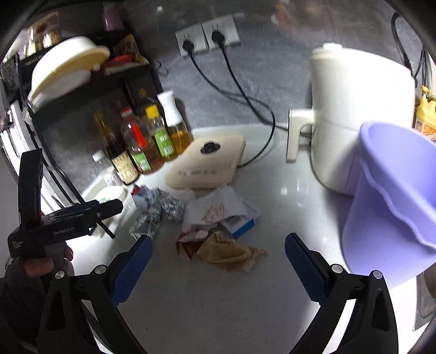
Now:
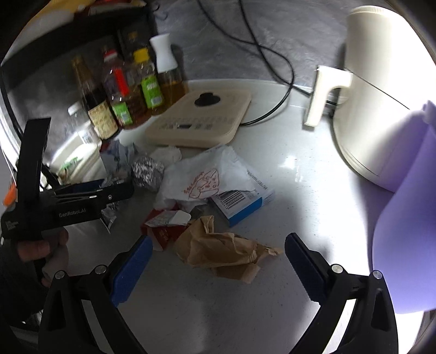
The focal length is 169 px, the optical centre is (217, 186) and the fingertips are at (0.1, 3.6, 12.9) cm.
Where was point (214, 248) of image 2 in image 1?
[223, 249]
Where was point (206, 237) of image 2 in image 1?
[218, 243]
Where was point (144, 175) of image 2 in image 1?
[171, 211]
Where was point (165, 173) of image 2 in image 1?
[186, 208]
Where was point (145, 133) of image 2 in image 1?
[165, 179]
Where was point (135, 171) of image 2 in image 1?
[165, 209]
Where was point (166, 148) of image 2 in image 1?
[184, 190]
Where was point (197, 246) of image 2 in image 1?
[213, 249]
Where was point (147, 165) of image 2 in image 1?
[173, 204]
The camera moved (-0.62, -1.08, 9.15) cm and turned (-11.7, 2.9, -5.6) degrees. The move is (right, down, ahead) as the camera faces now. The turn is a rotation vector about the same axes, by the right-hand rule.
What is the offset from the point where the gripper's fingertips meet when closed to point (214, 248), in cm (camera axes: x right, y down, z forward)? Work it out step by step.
Match in image 1: (223, 249)
Lens distortion: small
Corrected for the turn = (223, 249) rotated by (11.7, -2.9, 5.6) degrees = (210, 212)
Parallax in y = 212 - 248 = -36 px
Pixels from centre = 212 - 186 = 26 px
Depth = (focal length · move down - pixels from centre · move ahead) / parallax = (169 · (-1.08) - 26 · 9.15) / (-36) = (-182.52 - 237.9) / (-36) = -420.42 / (-36) = 11.7 cm
Right of the camera ≈ -0.2 cm
Down from the camera ≈ 4.5 cm
Offset = (right, down, depth) - fingertips = (-0.2, 4.5, 11.7) - (0.1, 3.6, 12.9) = (-0.3, 0.9, -1.2) cm
If I closed now, would that point be between the fingertips? yes
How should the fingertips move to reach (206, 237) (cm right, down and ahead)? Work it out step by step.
Match in image 1: (218, 243)
Lens distortion: small
Corrected for the turn = (218, 243) rotated by (11.7, -2.9, 5.6) degrees = (206, 206)
Parallax in y = 206 - 237 = -31 px
Pixels from centre = 206 - 186 = 20 px
Depth = (focal length · move down - pixels from centre · move ahead) / parallax = (169 · (-1.08) - 20 · 9.15) / (-31) = (-182.52 - 183) / (-31) = -365.52 / (-31) = 11.8 cm
Right of the camera = (x - centre x) · depth / focal length = (206 - 217) · 11.8 / 169 = -0.8 cm
Down from the camera = (y - centre y) · depth / focal length = (237 - 186) · 11.8 / 169 = 3.6 cm
Offset = (right, down, depth) - fingertips = (-0.8, 3.6, 11.8) - (0.1, 3.6, 12.9) = (-0.9, 0.0, -1.1) cm
If I closed now, would that point be between the fingertips? yes
